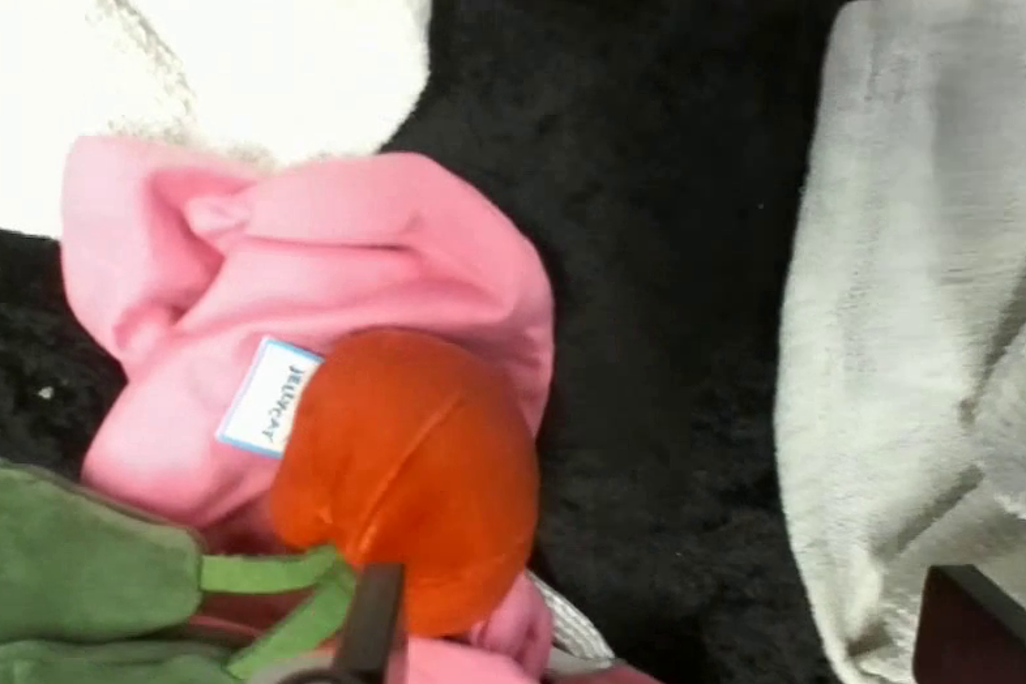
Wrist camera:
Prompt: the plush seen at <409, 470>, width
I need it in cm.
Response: about 7.1 centimetres

